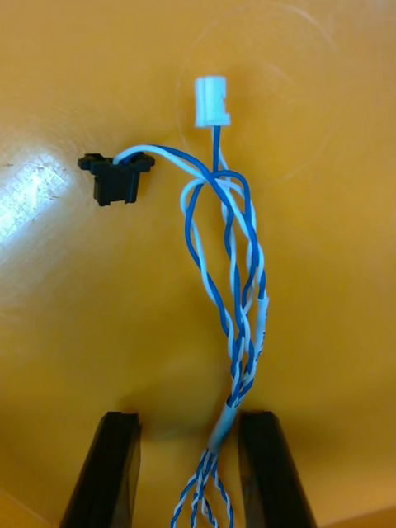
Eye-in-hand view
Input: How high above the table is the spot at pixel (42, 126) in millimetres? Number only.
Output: 0
